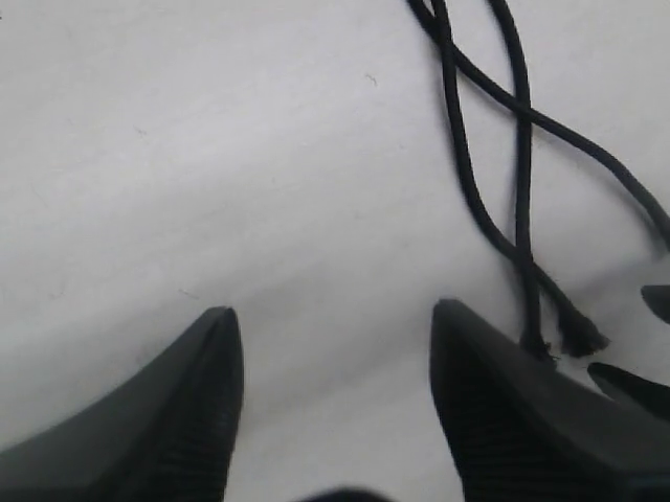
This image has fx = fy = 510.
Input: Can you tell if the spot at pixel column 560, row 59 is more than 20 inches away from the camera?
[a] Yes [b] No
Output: [b]
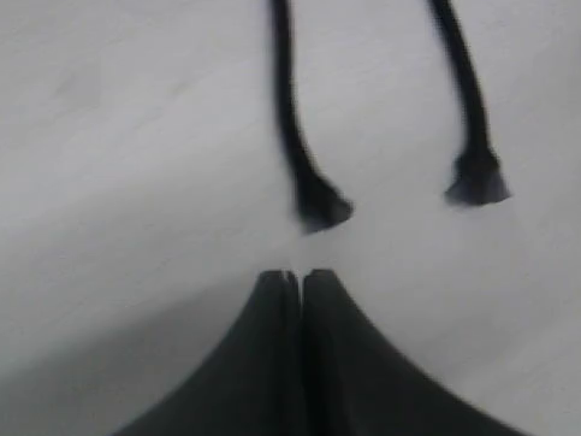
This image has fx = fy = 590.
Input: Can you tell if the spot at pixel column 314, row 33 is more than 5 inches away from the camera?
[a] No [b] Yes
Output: [b]
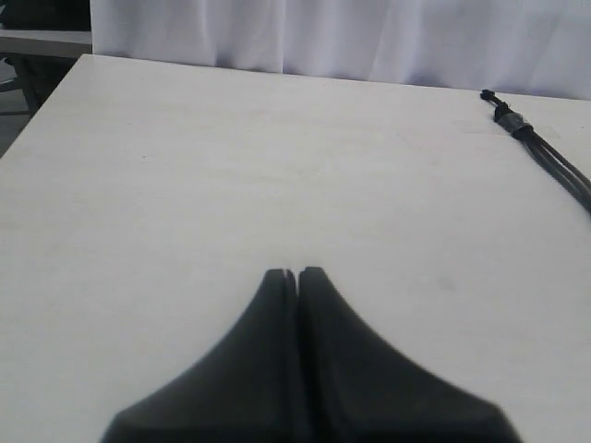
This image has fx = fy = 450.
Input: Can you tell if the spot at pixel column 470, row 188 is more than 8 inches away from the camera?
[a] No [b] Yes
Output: [b]
